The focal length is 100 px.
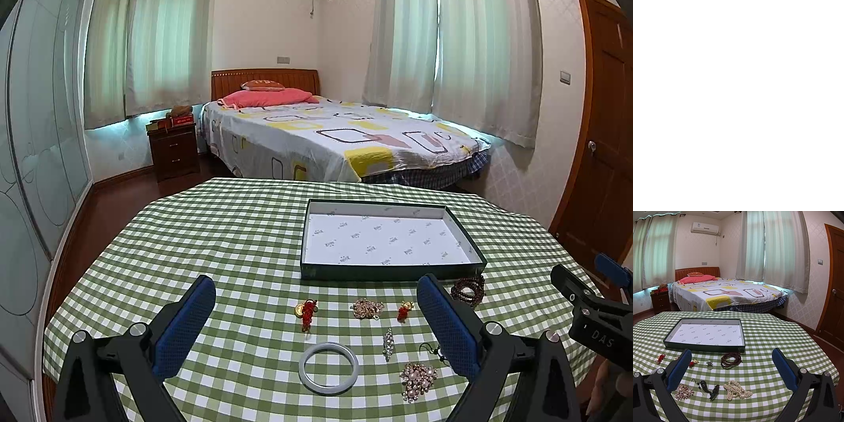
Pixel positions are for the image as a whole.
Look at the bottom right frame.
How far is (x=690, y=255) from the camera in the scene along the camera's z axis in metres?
2.118

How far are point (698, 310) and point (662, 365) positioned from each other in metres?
0.639

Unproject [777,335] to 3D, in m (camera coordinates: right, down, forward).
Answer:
(0.195, 0.092, 0.457)

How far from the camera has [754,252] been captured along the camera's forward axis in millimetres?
1733

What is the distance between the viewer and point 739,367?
284 mm

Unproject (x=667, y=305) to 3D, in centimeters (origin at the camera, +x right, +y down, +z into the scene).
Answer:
(-161.2, -29.1, 185.8)

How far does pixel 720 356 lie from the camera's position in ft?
1.054

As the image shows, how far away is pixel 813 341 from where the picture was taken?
1.353ft

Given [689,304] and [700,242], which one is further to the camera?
[700,242]

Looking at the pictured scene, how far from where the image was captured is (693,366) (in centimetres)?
26.6

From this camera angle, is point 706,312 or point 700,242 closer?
point 706,312

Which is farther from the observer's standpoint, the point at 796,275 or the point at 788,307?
the point at 788,307

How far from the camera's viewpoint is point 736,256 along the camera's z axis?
2.202 m

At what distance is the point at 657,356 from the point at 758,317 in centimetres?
62.1

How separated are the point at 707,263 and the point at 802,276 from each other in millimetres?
2518

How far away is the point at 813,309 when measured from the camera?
1286 millimetres

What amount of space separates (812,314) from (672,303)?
10.013 feet
